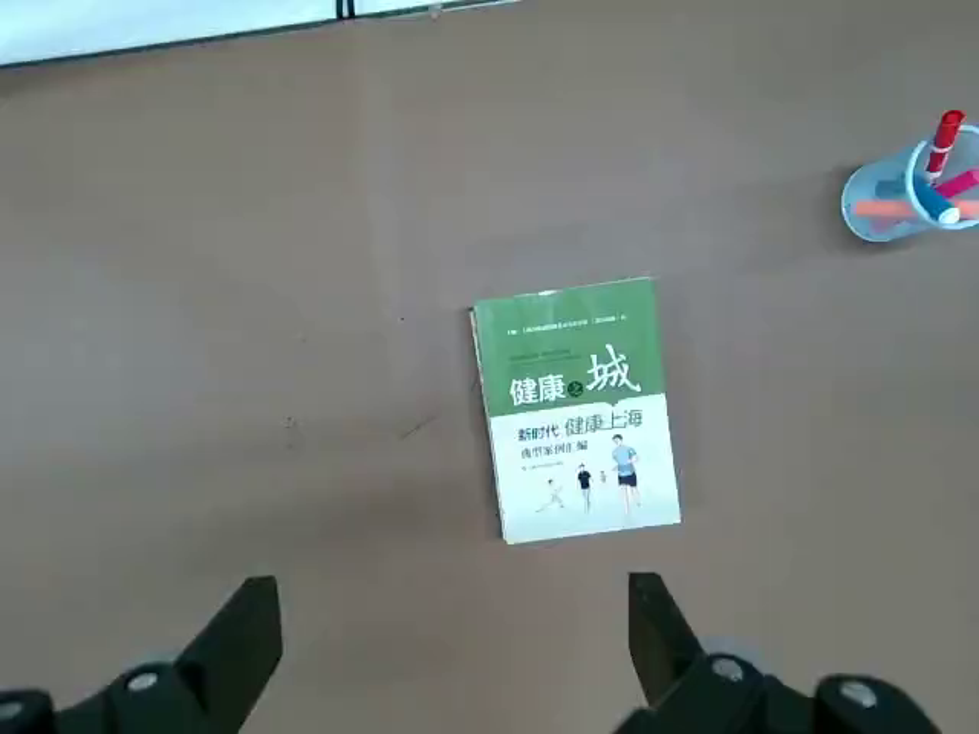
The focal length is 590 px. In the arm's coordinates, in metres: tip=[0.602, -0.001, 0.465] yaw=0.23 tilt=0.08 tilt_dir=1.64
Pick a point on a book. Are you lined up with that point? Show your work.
Book: at (569, 358)
Spot straight below the gripper: (479, 407)
Error right in the image ≈ 0.088 m
Error up in the image ≈ 0.050 m
Image right, in the arm's axes = (cos(yaw), sin(yaw)) = (cos(0.23), sin(0.23)) = (0.974, 0.228)
Image up, in the arm's axes = (-sin(yaw), cos(yaw)) = (-0.228, 0.974)
Move = error right · image right + error up · image up = 0.088 · (0.974, 0.228) + 0.050 · (-0.228, 0.974) = (0.074, 0.069) m
Target = tip + move = (0.602, -0.001) + (0.074, 0.069) = (0.676, 0.068) m
Length of the move = √(0.074² + 0.069²) = 0.101 m
Lined up (within 0.02 m)? 0.101 ≥ 0.02, so no
